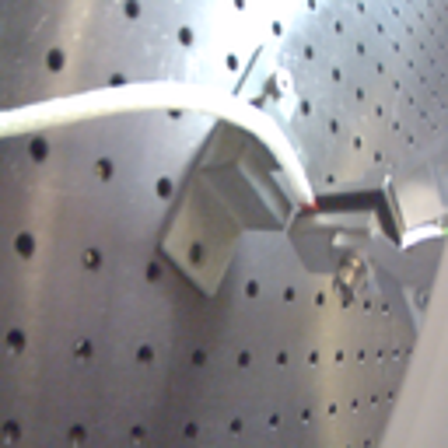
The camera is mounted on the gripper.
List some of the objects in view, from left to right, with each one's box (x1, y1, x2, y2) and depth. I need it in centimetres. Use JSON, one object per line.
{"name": "metal bracket", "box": [161, 46, 298, 298], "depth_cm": 13.9}
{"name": "metal screw", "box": [270, 70, 294, 98], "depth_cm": 16.7}
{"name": "metal bracket", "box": [290, 178, 406, 273], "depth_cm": 11.1}

